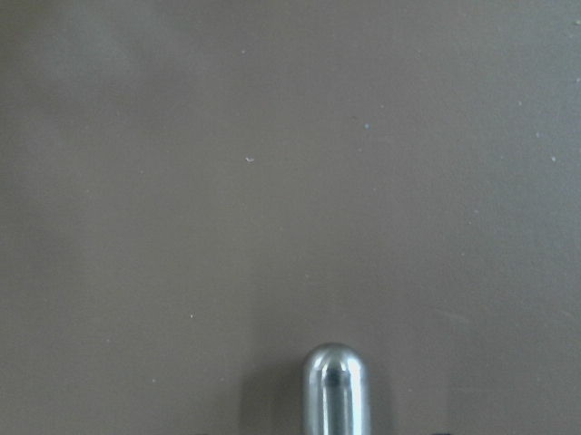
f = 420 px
Find the depth of the spot at pixel column 423, row 410.
(A) 296 mm
(B) 88 mm
(C) 48 mm
(D) 161 mm

(D) 161 mm

How far away from the viewer does the spot at pixel column 278, row 366 sit?
(A) 36 mm
(B) 60 mm
(C) 99 mm
(D) 165 mm

(D) 165 mm

please estimate depth for the spot at pixel column 315, row 163
(A) 177 mm
(B) 307 mm

(A) 177 mm

From this vantage point, how far off is the spot at pixel column 157, row 272?
(A) 764 mm
(B) 361 mm
(C) 171 mm
(D) 81 mm

(C) 171 mm

Give the depth of the spot at pixel column 54, row 404 relative to the camera.
(A) 94 mm
(B) 164 mm
(C) 284 mm

(B) 164 mm

